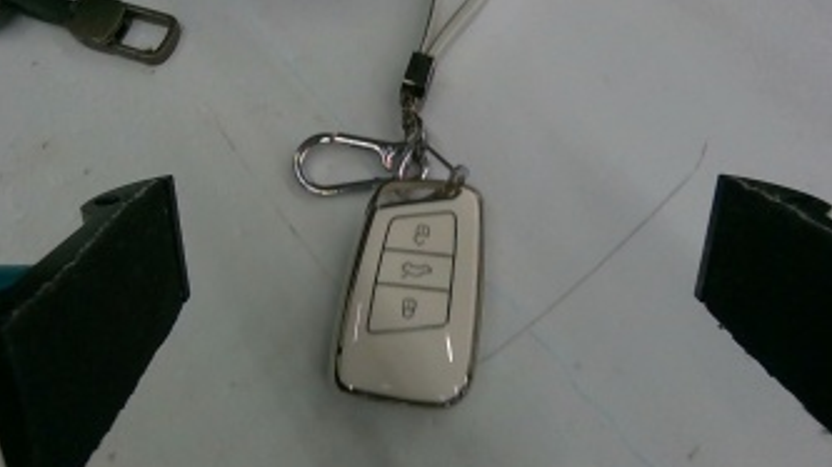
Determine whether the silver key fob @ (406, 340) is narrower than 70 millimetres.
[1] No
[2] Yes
2
